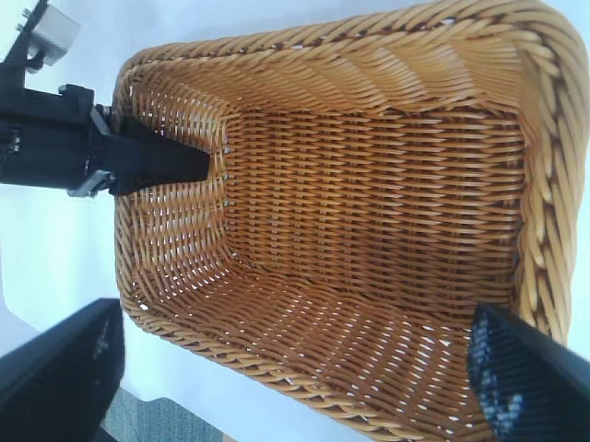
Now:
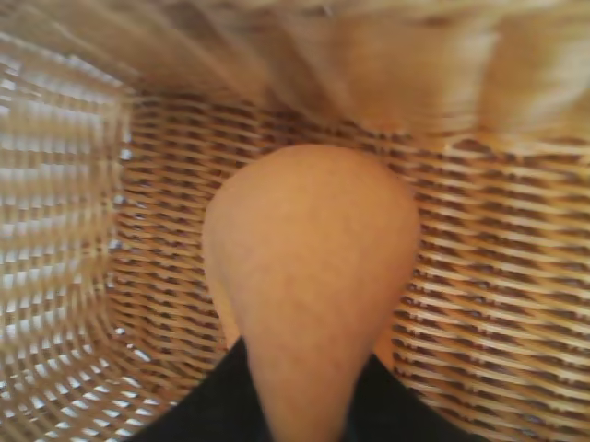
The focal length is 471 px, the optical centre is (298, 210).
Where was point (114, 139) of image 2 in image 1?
[219, 142]
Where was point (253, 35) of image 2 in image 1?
[260, 77]
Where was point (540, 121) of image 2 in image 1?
[407, 92]
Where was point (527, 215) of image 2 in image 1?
[427, 145]
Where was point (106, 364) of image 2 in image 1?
[228, 271]
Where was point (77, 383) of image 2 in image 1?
[213, 279]
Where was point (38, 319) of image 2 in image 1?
[190, 246]
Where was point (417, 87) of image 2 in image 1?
[339, 86]
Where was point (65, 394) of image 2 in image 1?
[208, 284]
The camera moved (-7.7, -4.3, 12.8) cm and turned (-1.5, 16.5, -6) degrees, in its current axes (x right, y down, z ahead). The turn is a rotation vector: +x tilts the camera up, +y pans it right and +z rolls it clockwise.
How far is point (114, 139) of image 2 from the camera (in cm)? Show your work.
Match in image 1: (219, 142)
Lens distortion: small
With the camera's turn undone = (219, 142) rotated by (1.5, -16.5, 6) degrees = (77, 106)
Parallax in x = 77 - 114 = -37 px
Pixels from centre = 77 - 298 = -221 px
Depth = (focal length * move right - pixels from centre * move ahead) / parallax = (471 * (-7.7) - (-221) * 12.8) / (-37) = (-3626.7 - (-2828.8)) / (-37) = -797.9 / (-37) = 21.6 cm
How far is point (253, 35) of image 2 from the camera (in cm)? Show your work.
Match in image 1: (260, 77)
Lens distortion: small
With the camera's turn undone = (260, 77) rotated by (1.5, -16.5, 6) degrees = (132, 44)
Parallax in x = 132 - 253 = -121 px
Pixels from centre = 132 - 298 = -166 px
Depth = (focal length * move right - pixels from centre * move ahead) / parallax = (471 * (-7.7) - (-166) * 12.8) / (-121) = (-3626.7 - (-2124.8)) / (-121) = -1501.9 / (-121) = 12.4 cm
